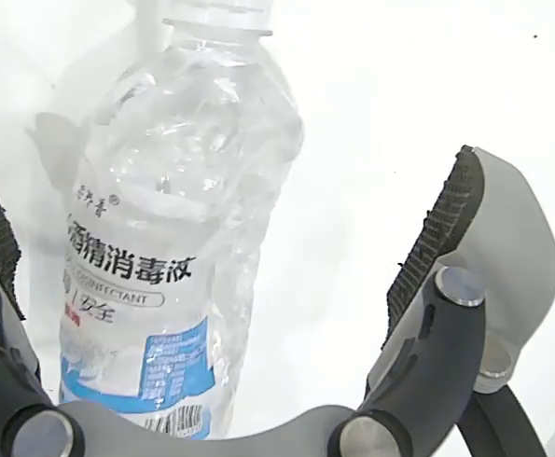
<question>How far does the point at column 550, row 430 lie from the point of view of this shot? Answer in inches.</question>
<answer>around 15.3 in</answer>
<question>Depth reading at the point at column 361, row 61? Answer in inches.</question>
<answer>around 6.7 in</answer>
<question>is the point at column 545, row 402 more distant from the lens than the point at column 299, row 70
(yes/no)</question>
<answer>yes</answer>
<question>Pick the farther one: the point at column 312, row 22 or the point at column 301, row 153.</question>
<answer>the point at column 301, row 153</answer>
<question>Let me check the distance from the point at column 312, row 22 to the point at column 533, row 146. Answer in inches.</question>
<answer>around 5.2 in</answer>
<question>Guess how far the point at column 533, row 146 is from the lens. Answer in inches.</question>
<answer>around 8.7 in</answer>
